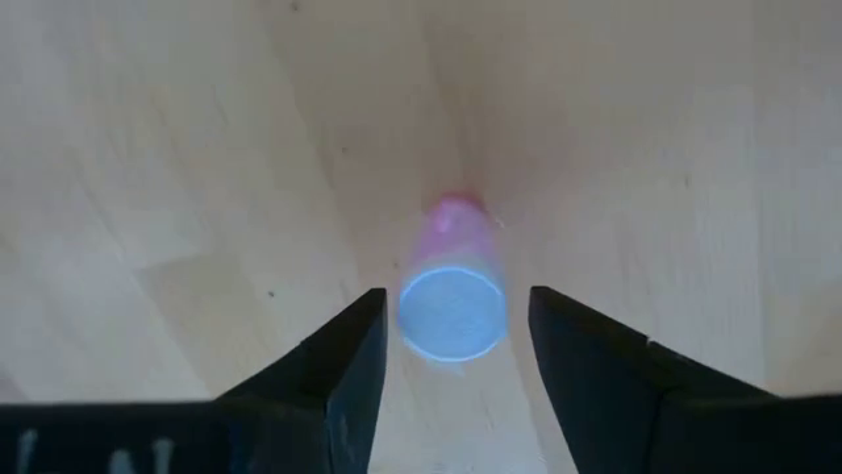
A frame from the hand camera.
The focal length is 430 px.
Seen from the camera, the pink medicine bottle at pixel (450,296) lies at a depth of ten centimetres.
